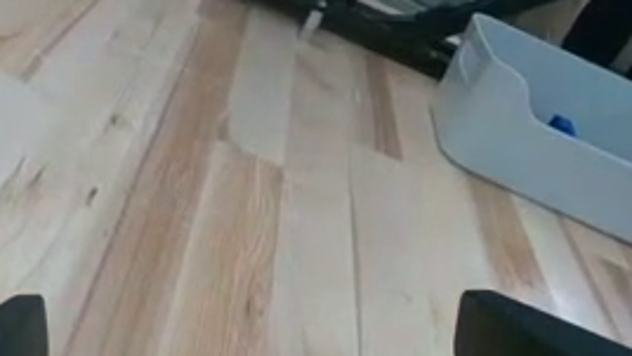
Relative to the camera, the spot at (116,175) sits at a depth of 0.384 meters.
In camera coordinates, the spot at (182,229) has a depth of 0.373 meters.
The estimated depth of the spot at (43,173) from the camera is 0.357 meters.
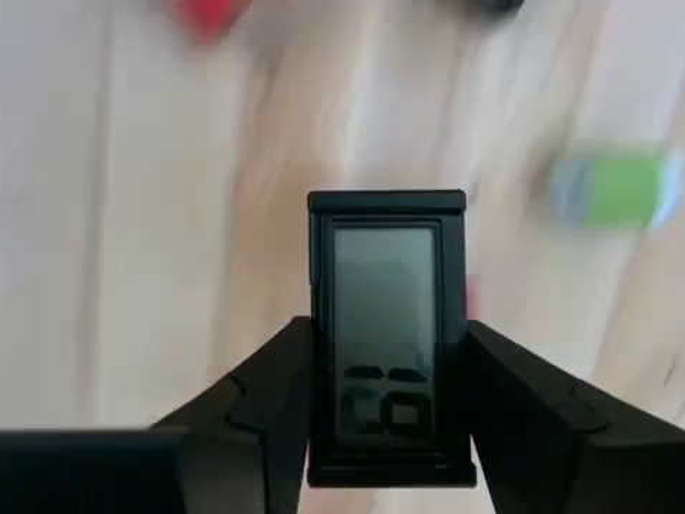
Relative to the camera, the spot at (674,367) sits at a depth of 0.224 meters.
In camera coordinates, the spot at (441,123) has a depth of 0.175 meters.
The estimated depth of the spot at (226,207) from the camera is 0.169 meters.
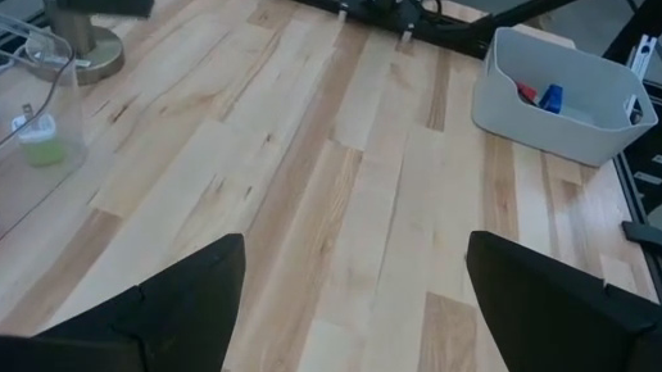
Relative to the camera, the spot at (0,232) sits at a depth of 0.328 meters.
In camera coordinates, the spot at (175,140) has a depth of 0.432 meters.
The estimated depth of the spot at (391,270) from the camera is 0.381 meters.
